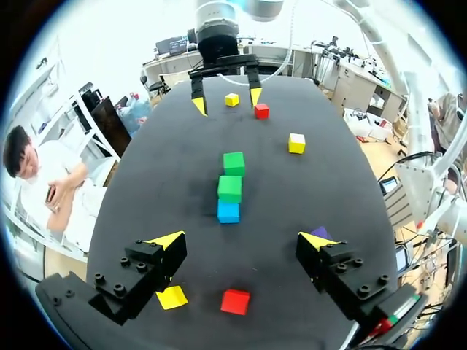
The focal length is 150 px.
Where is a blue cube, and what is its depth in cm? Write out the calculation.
Position in the image: (228, 211)
Edge pixels: (217, 211), (238, 211)
Size in the image = 238 - 217 = 21 px
Actual size ≈ 3.1 cm
Distance = focal length * actual size / size in the image = 150 * 3.1 / 21 = 22.1 cm
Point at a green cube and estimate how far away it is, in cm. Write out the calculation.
Position in the image: (229, 189)
Edge pixels: (229, 202), (230, 175)
Size in the image = sqrt((230 - 229)^2 + (202 - 175)^2) = 27 px
Actual size ≈ 3.7 cm
Distance = focal length * actual size / size in the image = 150 * 3.7 / 27 = 20.6 cm
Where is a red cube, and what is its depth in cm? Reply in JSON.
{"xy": [236, 300], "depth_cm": 14.9}
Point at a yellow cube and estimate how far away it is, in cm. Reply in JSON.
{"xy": [297, 144], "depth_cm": 29.9}
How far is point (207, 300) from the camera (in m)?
0.170
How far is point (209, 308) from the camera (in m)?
0.162
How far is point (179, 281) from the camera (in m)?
0.185
